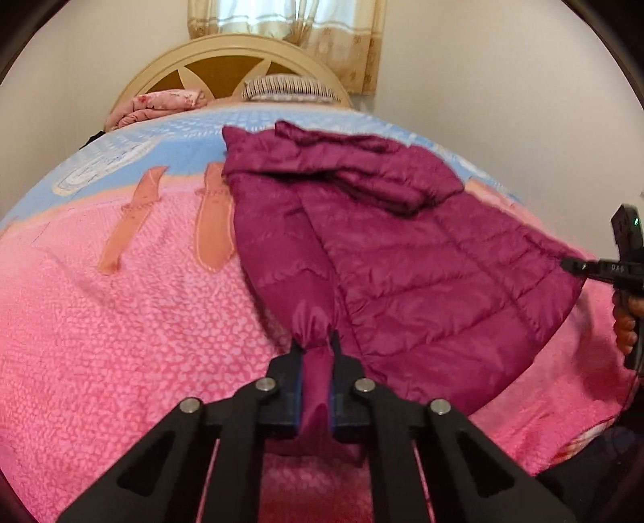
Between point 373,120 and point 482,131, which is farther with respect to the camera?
point 482,131

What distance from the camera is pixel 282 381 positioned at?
8.3 centimetres

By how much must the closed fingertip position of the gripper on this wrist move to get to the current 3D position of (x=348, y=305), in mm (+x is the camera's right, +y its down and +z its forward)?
(22, -15, 28)

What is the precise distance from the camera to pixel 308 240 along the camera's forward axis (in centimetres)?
19.1

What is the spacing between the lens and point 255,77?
125.8 cm

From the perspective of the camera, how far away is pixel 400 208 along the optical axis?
25.0cm

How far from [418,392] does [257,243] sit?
14.6 cm

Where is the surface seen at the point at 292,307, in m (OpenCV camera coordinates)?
(-0.011, 0.017, 0.127)

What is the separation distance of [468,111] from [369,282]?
1829 mm

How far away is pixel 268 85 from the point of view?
45.80 inches

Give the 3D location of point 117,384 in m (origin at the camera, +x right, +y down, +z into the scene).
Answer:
(-0.128, 0.071, 0.110)

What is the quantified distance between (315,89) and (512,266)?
5.145 feet

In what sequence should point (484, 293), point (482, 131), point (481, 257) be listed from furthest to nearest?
point (482, 131) > point (481, 257) > point (484, 293)

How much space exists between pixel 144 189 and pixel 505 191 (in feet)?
2.979

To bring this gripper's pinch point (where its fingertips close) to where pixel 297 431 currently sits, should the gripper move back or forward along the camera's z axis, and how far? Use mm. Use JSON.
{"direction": "back", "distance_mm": 65}

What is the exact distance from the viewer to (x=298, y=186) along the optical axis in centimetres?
26.8

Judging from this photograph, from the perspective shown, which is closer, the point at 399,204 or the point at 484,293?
the point at 484,293

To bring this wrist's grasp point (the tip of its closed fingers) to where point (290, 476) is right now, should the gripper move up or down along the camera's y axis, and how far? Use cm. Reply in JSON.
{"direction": "down", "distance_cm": 7.2}

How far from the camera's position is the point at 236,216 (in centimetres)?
21.7

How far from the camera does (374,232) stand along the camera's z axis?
0.725 feet

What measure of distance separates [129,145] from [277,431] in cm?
81.0

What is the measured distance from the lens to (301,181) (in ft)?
0.913

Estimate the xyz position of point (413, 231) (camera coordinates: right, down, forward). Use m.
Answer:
(0.100, -0.043, 0.234)

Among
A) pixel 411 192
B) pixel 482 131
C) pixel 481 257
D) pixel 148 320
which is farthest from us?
pixel 482 131

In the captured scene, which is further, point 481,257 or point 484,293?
point 481,257

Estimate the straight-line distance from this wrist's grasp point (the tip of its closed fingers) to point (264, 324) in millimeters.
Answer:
49

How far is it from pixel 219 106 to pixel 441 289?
4.517 feet
